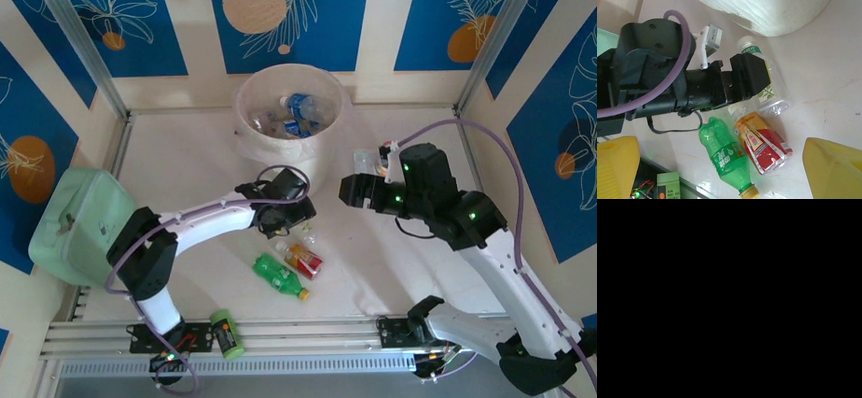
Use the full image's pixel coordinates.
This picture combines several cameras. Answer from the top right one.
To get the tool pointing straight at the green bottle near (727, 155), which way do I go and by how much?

I'd say 0.013 m right and 0.221 m down.

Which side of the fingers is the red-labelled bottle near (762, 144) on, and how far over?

0.066 m right.

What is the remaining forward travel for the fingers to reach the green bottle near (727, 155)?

0.193 m from the fingertips.

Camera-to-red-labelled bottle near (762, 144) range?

About 0.329 m from the camera.

